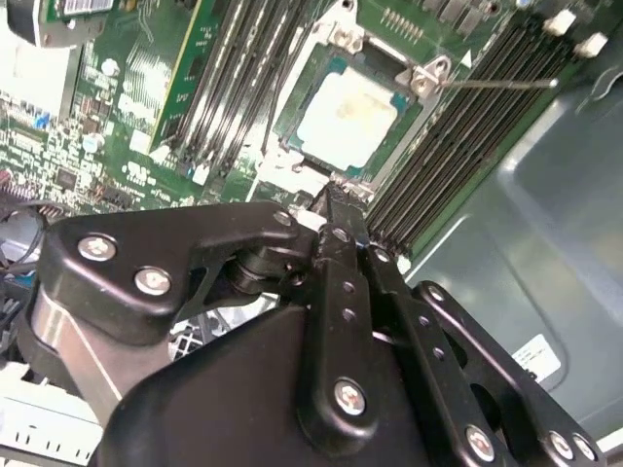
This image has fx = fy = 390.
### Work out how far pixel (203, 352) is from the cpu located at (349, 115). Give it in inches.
That's roughly 6.4 in.

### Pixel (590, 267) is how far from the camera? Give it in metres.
The camera is 0.150 m from pixel (590, 267).

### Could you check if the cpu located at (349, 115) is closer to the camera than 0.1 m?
no

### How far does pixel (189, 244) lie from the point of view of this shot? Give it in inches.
It's about 3.3 in away.

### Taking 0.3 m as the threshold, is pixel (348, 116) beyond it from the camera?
no

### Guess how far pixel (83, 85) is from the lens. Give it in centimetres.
Its depth is about 20.3 cm.

